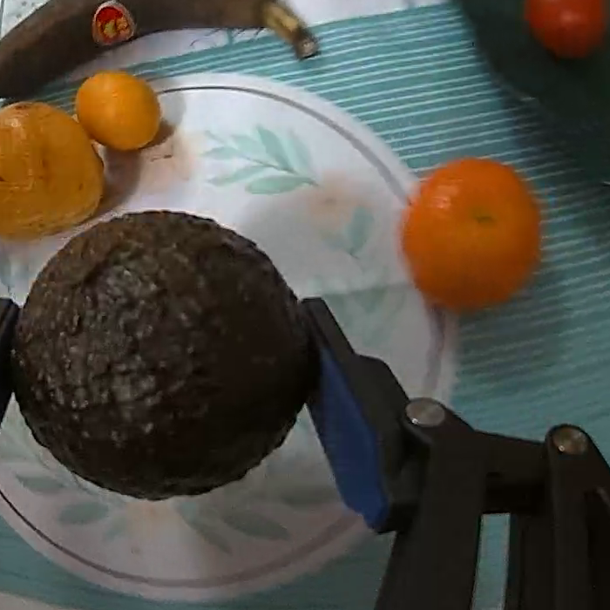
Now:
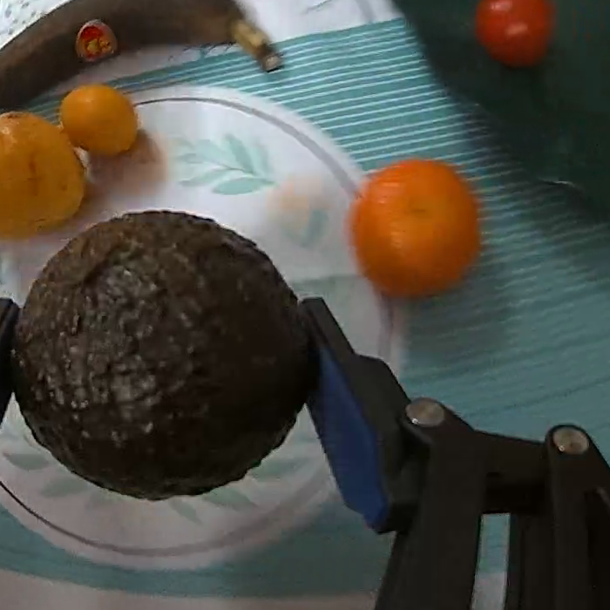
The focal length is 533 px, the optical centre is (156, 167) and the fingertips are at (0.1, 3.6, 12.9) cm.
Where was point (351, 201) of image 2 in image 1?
[400, 203]
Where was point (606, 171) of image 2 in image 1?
out of view
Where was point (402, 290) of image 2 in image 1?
[457, 302]
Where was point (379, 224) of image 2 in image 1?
[436, 230]
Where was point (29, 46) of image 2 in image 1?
[39, 29]
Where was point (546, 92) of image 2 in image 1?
[599, 87]
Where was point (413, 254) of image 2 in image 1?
[474, 264]
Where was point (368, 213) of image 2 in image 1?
[423, 219]
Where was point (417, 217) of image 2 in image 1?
[481, 224]
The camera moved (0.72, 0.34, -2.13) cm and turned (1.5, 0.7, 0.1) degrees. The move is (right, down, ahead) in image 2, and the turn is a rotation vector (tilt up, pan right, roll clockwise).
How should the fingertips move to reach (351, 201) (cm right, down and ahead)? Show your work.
Match in image 1: (400, 203)
Lens distortion: too large to triangulate
Depth: about 19.0 cm
Right of the camera: about 7.3 cm
Down from the camera: about 1.3 cm
Offset = (right, down, depth) - fingertips = (7.3, 1.3, 19.0) - (0.1, 3.6, 12.9) = (7.2, -2.3, 6.1) cm
Between the fingers? no
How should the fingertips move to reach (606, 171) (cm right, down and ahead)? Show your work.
Match in image 1: out of view, so can't triangulate
Depth: about 14.0 cm
Right of the camera: about 16.1 cm
Down from the camera: about 0.1 cm
Offset = (right, down, depth) - fingertips = (16.1, 0.1, 14.0) - (0.1, 3.6, 12.9) = (16.0, -3.5, 1.1) cm
Between the fingers? no
